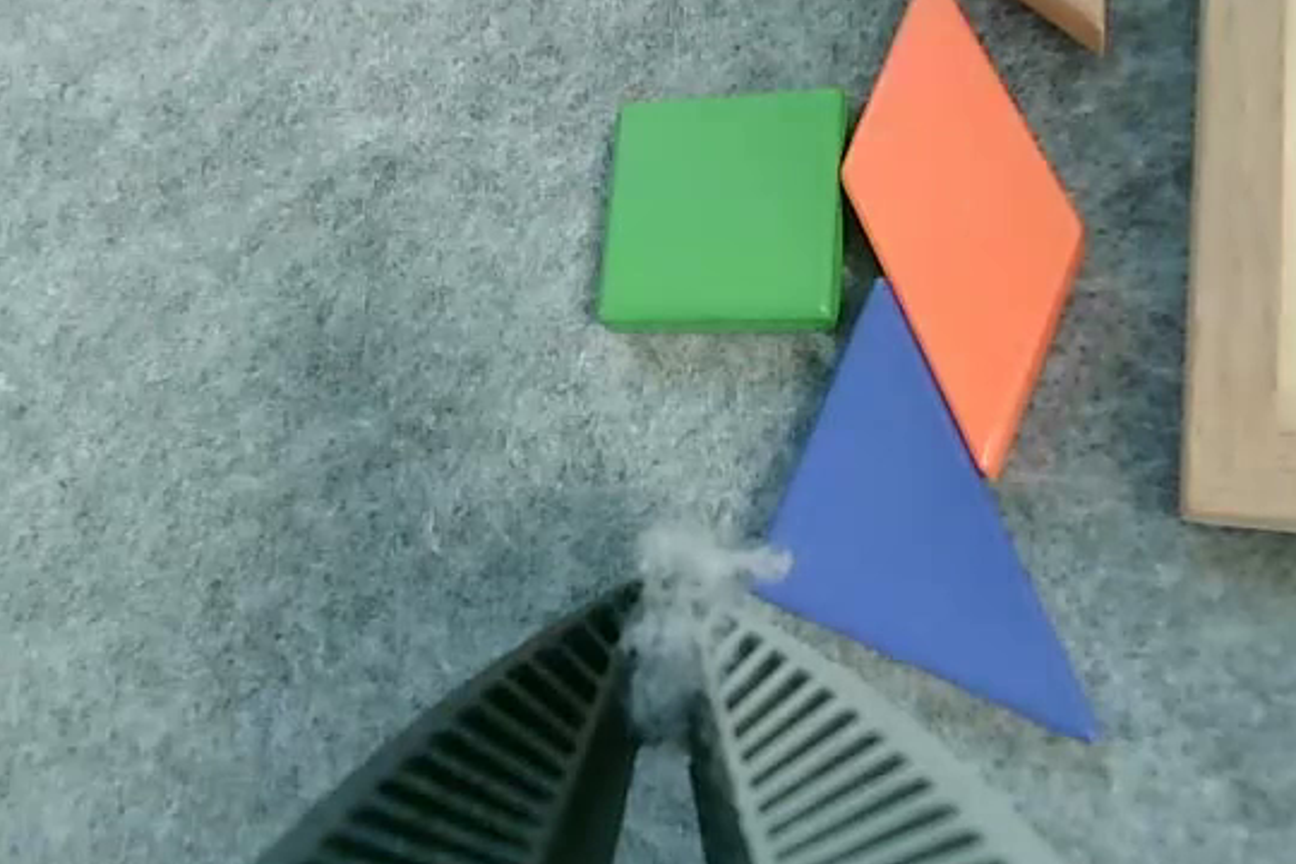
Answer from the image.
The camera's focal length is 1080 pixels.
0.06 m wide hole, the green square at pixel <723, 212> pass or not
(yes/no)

yes

